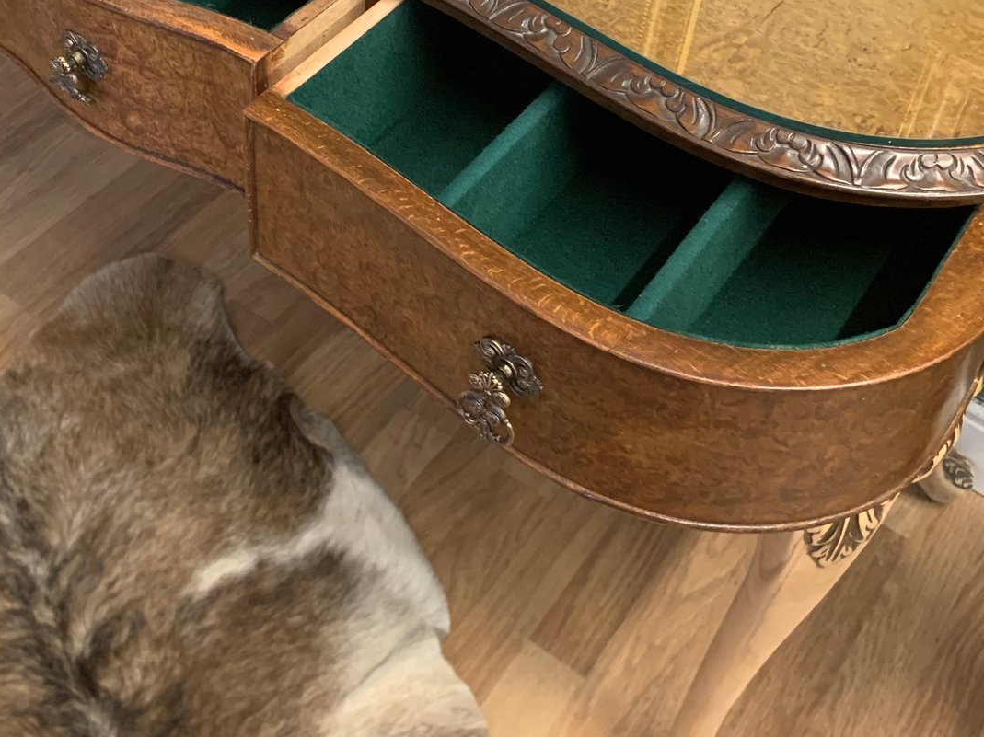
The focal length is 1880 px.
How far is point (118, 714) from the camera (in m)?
1.383
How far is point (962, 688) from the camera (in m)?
1.420
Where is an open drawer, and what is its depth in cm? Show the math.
Location: (623, 279)
Endpoints: (248, 124), (955, 411)
Size in pixels = √((955 − 248)² + (411 − 124)²) = 763 px
Actual size ≈ 44.2 cm
Distance from the camera = focal length × actual size / size in pixels = 1880 × 44.2 / 763 = 108.9 cm
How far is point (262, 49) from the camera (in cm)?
112.4
